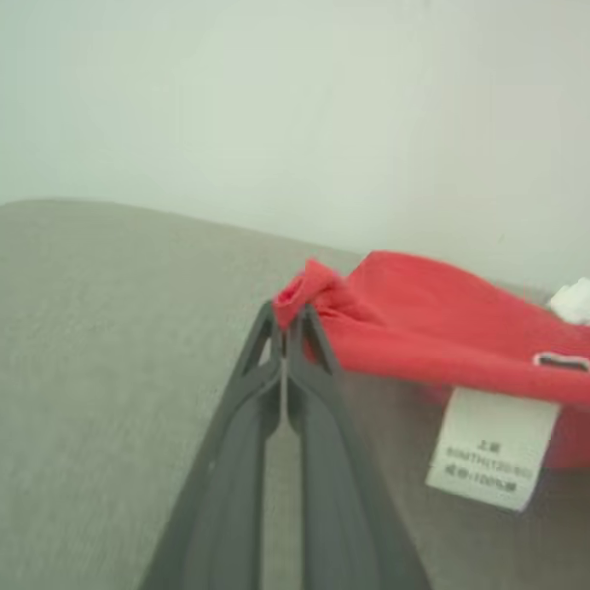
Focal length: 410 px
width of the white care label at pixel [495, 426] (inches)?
roughly 1.1 in

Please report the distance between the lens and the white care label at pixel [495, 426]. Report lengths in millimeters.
That's 114 mm.

